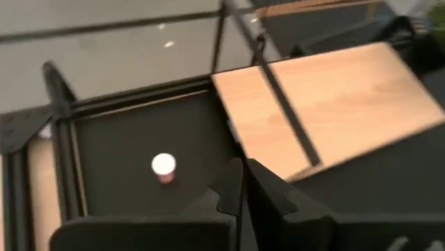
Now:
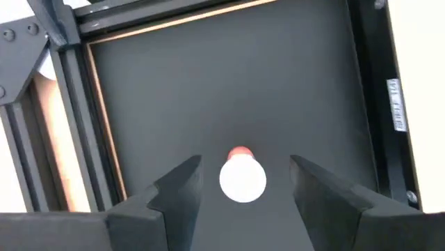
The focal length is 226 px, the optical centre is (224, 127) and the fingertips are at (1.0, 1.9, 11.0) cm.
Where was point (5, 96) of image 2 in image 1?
[13, 147]
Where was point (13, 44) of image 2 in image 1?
[27, 119]
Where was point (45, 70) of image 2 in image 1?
[44, 133]
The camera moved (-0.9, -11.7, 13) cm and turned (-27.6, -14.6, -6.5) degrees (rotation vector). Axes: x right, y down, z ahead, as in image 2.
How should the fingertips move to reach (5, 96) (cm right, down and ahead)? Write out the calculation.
In image 1: (13, 147)
Lens distortion: small
With the camera's turn undone = (13, 147) rotated by (27.6, 14.6, 6.5) degrees = (94, 20)
Shift in x = 94 − 5 = 89 px
Pixels from centre = 94 − 224 = -130 px
Depth = (focal length × move right − pixels from centre × move ahead) ÷ shift = (226 × (-0.9) − (-130) × 13) ÷ 89 = (-203.4 − (-1690)) ÷ 89 = 1486.6 ÷ 89 = 16.7 cm
Right of the camera ≈ -16.4 cm
Down from the camera ≈ -2.3 cm
From the fingertips = (right, down, depth) − fingertips = (-16.4, -2.3, 16.7) − (1.0, 1.9, 11.0) = (-17.4, -4.2, 5.7) cm
Between the fingers? no
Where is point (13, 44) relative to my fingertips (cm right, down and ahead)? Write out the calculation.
In image 1: (27, 119)
Lens distortion: small
With the camera's turn undone = (27, 119) rotated by (27.6, 14.6, 6.5) degrees = (99, -10)
Shift in x = 99 − 13 = 86 px
Pixels from centre = 99 − 224 = -125 px
Depth = (focal length × move right − pixels from centre × move ahead) ÷ shift = (226 × (-0.9) − (-125) × 13) ÷ 86 = (-203.4 − (-1625)) ÷ 86 = 1421.6 ÷ 86 = 16.5 cm
Right of the camera ≈ -15.6 cm
Down from the camera ≈ -6.1 cm
From the fingertips = (right, down, depth) − fingertips = (-15.6, -6.1, 16.5) − (1.0, 1.9, 11.0) = (-16.6, -8.0, 5.5) cm
Between the fingers? no
